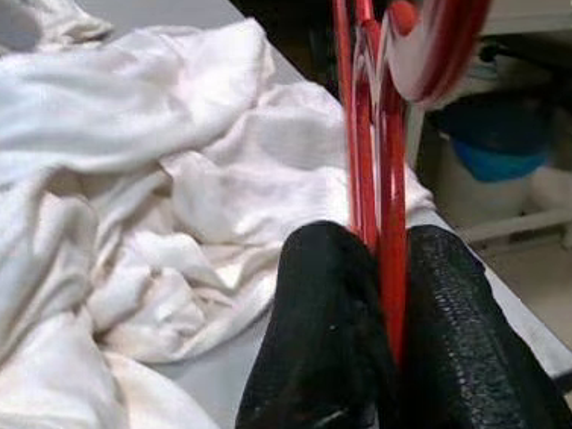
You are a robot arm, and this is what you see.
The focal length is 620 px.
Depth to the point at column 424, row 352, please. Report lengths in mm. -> roughly 66 mm
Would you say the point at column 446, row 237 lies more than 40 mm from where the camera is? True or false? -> true
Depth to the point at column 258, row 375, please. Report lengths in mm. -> roughly 67 mm
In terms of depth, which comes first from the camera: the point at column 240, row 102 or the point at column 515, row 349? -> the point at column 515, row 349
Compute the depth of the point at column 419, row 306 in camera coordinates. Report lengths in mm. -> roughly 71 mm
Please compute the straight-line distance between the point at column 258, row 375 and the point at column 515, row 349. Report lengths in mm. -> roughly 27 mm
